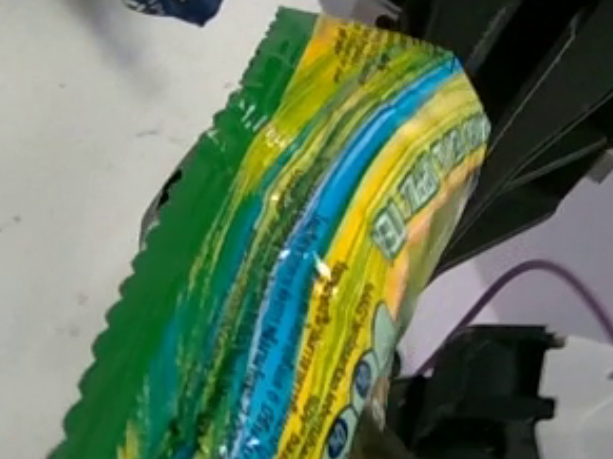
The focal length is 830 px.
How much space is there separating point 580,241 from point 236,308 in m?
0.686

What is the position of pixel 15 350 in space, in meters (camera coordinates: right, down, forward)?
(-0.123, 0.051, 0.342)

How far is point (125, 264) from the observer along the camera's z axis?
0.407m

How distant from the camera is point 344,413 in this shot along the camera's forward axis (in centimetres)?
10.6

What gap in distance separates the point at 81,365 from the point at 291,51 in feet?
0.925

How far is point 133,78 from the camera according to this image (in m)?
0.436

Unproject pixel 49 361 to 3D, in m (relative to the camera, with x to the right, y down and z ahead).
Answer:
(-0.113, 0.058, 0.356)

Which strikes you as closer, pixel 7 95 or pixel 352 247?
pixel 352 247

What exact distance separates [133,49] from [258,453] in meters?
0.373

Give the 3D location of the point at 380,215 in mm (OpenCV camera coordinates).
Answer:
(10, -2, 113)

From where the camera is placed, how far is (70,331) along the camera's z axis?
369 mm

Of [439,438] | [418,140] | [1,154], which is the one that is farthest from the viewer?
[439,438]

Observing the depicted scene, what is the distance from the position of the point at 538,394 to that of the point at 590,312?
1.219 ft

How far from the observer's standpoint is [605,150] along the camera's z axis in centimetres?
20.8

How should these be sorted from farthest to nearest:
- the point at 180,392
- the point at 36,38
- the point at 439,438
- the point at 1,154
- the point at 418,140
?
the point at 439,438, the point at 36,38, the point at 1,154, the point at 418,140, the point at 180,392

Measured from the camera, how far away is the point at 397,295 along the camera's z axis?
0.116 metres

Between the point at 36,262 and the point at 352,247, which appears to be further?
the point at 36,262

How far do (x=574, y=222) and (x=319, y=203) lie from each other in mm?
664

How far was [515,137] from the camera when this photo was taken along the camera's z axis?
0.164 m

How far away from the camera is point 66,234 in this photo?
37.8 cm

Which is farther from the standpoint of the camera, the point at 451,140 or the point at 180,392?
the point at 451,140

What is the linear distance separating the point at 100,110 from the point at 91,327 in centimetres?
10.8

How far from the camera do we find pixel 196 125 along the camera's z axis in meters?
0.475
